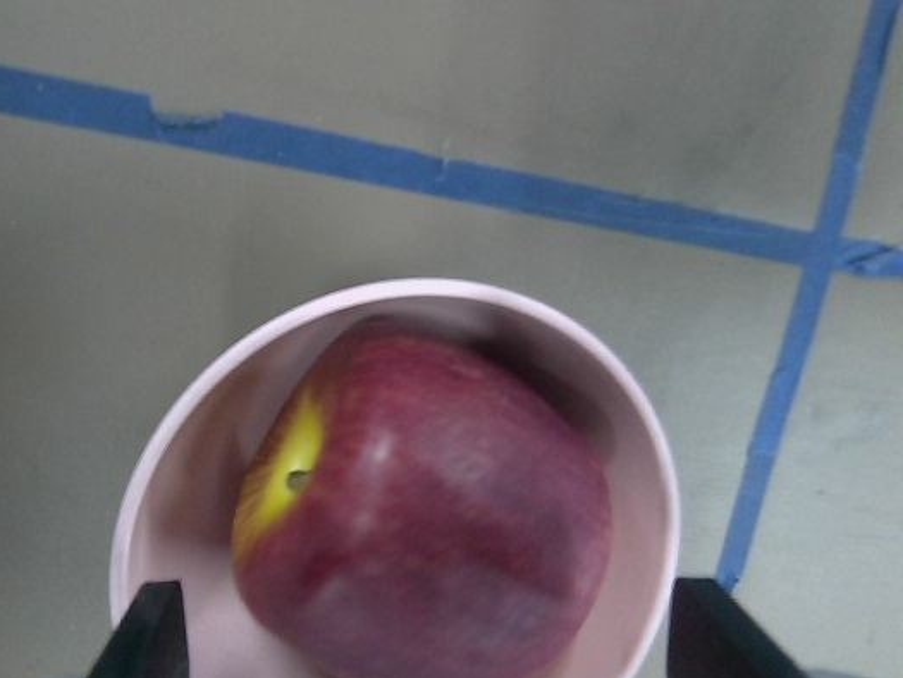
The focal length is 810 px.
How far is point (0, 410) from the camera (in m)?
0.193
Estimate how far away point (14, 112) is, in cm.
17.8
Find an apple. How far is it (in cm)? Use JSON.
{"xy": [418, 537], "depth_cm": 15.6}
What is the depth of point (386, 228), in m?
0.203
